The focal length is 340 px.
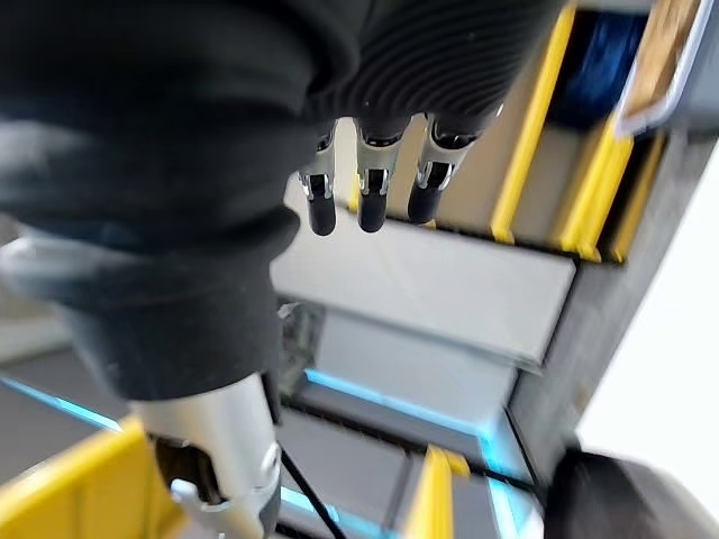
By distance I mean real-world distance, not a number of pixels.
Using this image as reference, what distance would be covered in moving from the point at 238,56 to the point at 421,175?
0.374ft

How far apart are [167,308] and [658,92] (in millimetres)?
1425

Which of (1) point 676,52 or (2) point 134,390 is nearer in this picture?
(2) point 134,390

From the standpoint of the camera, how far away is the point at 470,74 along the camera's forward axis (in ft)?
0.198

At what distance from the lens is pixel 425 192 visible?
15.7cm

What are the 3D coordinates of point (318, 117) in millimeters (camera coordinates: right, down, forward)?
(-6, -31, 64)

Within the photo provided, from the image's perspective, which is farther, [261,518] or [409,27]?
[261,518]

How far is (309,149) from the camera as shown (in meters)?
0.061

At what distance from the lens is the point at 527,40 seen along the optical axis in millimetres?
56

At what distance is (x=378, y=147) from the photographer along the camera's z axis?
121mm

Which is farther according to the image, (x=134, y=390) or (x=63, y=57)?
(x=134, y=390)

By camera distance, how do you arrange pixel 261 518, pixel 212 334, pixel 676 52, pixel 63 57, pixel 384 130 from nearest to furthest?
pixel 63 57 → pixel 212 334 → pixel 261 518 → pixel 384 130 → pixel 676 52

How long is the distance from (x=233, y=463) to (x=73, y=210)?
53 mm

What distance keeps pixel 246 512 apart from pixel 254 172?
72 mm

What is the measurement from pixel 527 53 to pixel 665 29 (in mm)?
1424

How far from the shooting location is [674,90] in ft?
3.049

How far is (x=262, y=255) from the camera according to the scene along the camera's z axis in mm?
57

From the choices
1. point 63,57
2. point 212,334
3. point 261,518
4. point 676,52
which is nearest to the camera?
point 63,57

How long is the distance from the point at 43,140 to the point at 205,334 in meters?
0.033

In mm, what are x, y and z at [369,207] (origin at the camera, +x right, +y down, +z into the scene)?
(10, -39, 177)

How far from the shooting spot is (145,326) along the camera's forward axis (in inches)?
2.09

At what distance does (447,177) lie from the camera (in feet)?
0.462

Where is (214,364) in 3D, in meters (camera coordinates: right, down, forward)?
(-0.024, 0.015, 0.059)
